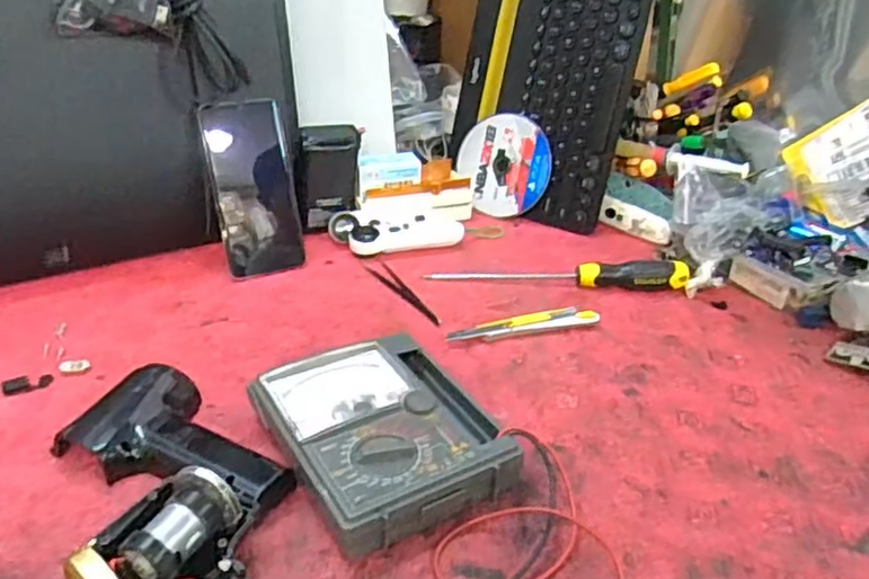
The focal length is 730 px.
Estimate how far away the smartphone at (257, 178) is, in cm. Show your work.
Edges: (234, 101), (269, 273)
Physical size across the line of sight ~ 16.3 cm
Size in pixels = sqrt((269 - 234)**2 + (273 - 101)**2) = 176 px
Distance from the camera = focal length * physical size / size in pixels = 730 * 16.3 / 176 = 67.6 cm
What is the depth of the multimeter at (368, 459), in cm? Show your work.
Edges: (329, 349), (439, 524)
Physical size across the line of sight ~ 13.4 cm
Size in pixels = sqrt((439 - 329)**2 + (524 - 349)**2) = 207 px
Distance from the camera = focal length * physical size / size in pixels = 730 * 13.4 / 207 = 47.3 cm
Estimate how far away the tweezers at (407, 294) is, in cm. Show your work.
Edges: (367, 265), (439, 326)
Physical size across the line of sight ~ 8.6 cm
Size in pixels = sqrt((439 - 367)**2 + (326 - 265)**2) = 94 px
Distance from the camera = focal length * physical size / size in pixels = 730 * 8.6 / 94 = 66.8 cm
